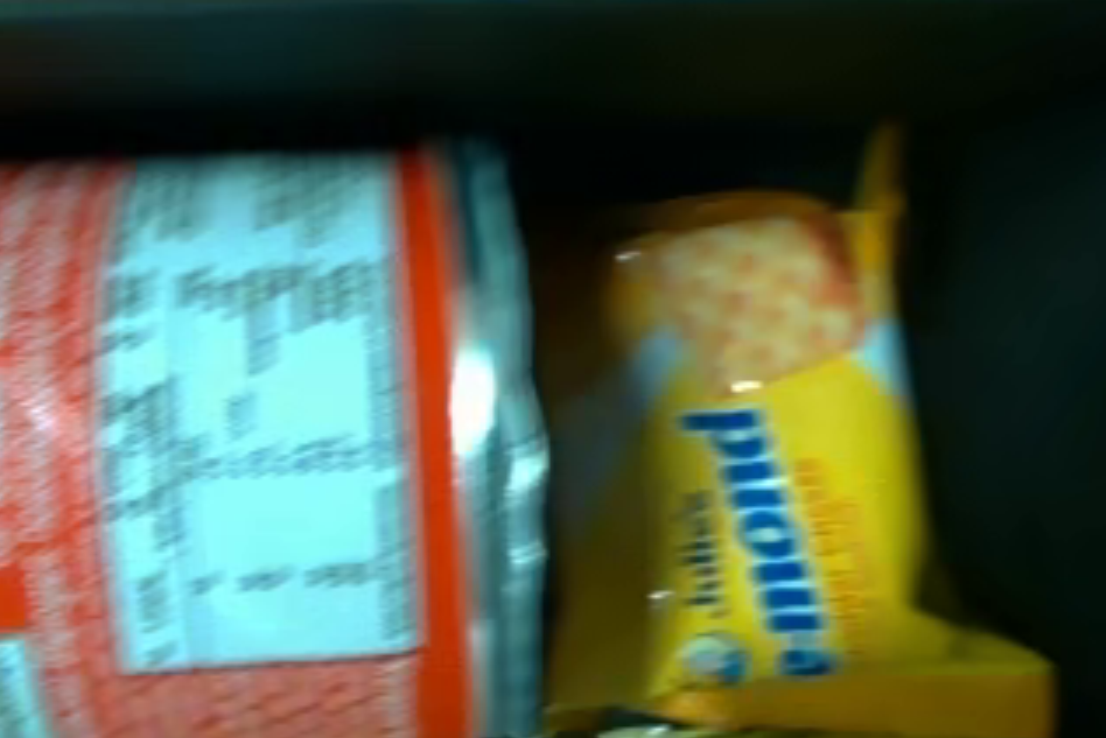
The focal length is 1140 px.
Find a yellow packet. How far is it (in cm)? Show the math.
Position in the image: (719, 323)
Edge pixels: (783, 194), (802, 725)
Apparent size = √((802 − 783)² + (725 − 194)²) = 531 px
True size ≈ 6.4 cm
Depth = focal length × true size / apparent size = 1140 × 6.4 / 531 = 13.7 cm
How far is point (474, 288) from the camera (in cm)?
9.8
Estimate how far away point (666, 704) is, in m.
0.13
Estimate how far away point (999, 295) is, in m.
0.14
